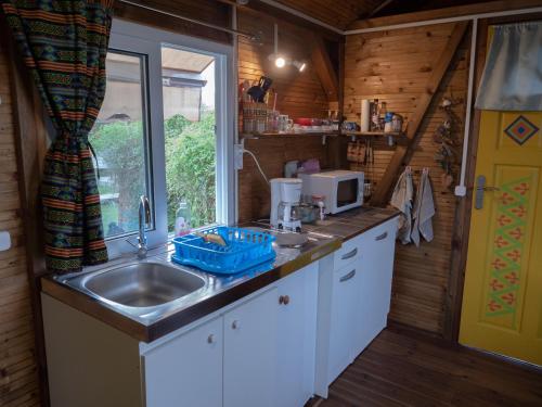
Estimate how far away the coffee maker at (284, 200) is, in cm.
240.6
